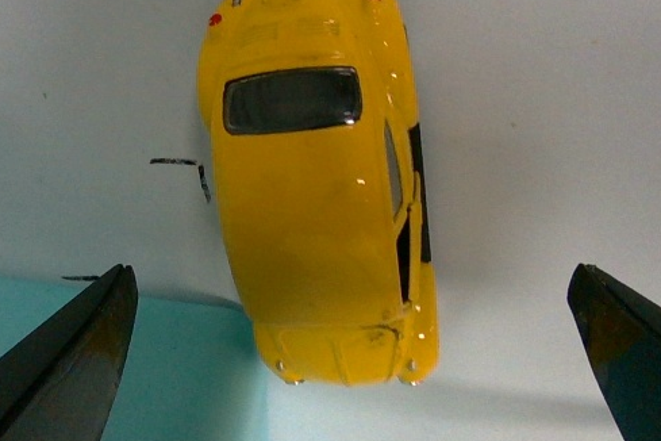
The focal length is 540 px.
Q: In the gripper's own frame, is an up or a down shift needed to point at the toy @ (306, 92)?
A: up
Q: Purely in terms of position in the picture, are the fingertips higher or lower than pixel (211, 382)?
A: Higher
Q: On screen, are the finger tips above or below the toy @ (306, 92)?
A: Below
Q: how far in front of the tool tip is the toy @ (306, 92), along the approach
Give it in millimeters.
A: 7
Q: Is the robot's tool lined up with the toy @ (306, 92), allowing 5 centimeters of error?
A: Yes
